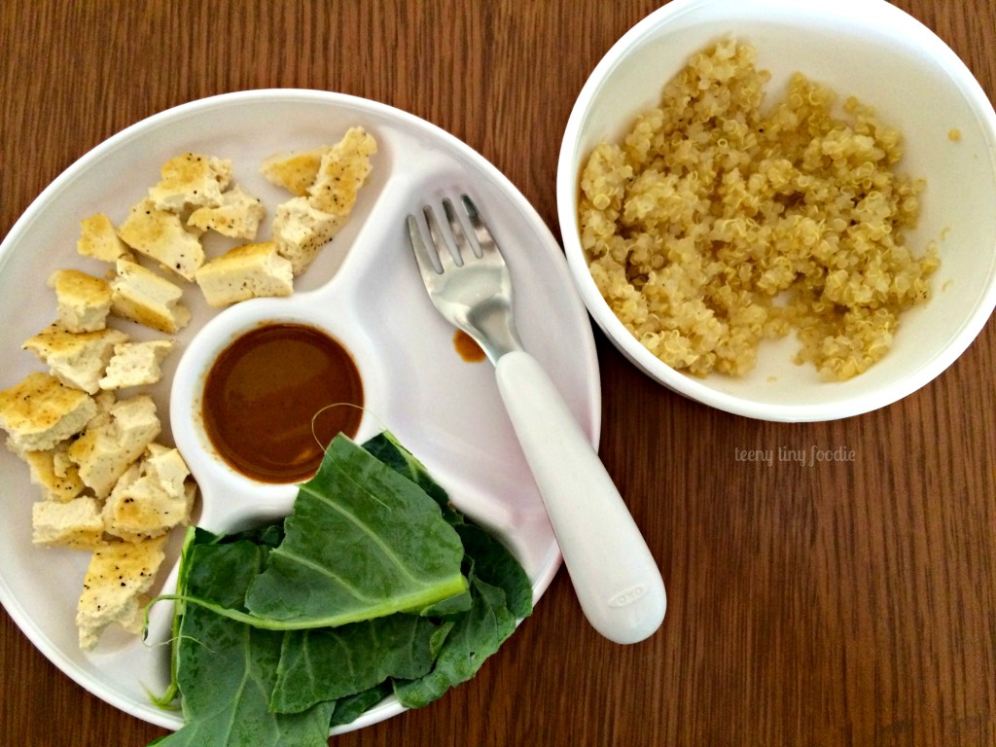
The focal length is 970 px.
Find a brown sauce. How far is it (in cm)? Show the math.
Location: (281, 401)
Opposite edges: (223, 458), (340, 344)
Size in the image = √((340 − 223)² + (458 − 344)²) = 163 px
Physical size ≈ 5.1 cm
Distance = focal length × physical size / size in the image = 970 × 5.1 / 163 = 30.3 cm
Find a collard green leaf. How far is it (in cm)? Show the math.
Location: (358, 549)
Opposite edges: (246, 600), (440, 509)
Size in the image = √((440 − 246)² + (600 − 509)²) = 214 px
Physical size ≈ 6.1 cm
Distance = focal length × physical size / size in the image = 970 × 6.1 / 214 = 27.6 cm
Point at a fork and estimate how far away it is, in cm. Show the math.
Location: (542, 430)
Opposite edges: (430, 207), (646, 637)
Size in the image = √((646 − 430)² + (637 − 207)²) = 481 px
Physical size ≈ 12.9 cm
Distance = focal length × physical size / size in the image = 970 × 12.9 / 481 = 26.0 cm
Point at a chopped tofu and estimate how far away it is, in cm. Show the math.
Location: (118, 587)
Opposite edges: (80, 647), (163, 535)
Size in the image = √((163 − 80)² + (647 − 535)²) = 139 px
Physical size ≈ 4.1 cm
Distance = focal length × physical size / size in the image = 970 × 4.1 / 139 = 28.6 cm
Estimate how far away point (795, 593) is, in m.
0.300
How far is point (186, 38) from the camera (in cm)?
30.0
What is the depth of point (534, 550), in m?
0.289
